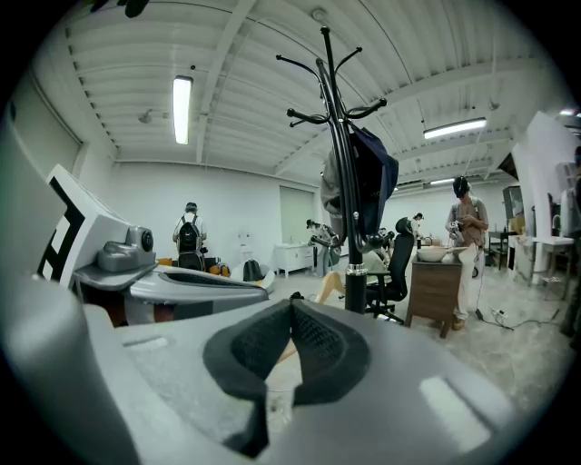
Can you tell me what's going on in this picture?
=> A fisheye view past a gripper's dark jaws shows a white workshop-like room with a black coat stand in front and several people standing around farther back.
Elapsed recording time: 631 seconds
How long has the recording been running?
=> The recording has been running for 631 seconds.
In this picture, how far from the camera is point (300, 208)? No need to be exact.
=> 4.3 metres
Is point (240, 192) more remote from the camera than point (349, 272)? Return a boolean.
=> true
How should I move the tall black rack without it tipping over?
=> Hold its pole and keep it upright
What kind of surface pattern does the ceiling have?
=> Parallel ridges
What distance separates the coat stand at (347, 200) from the camera? No need to be exact.
=> 0.3 metres
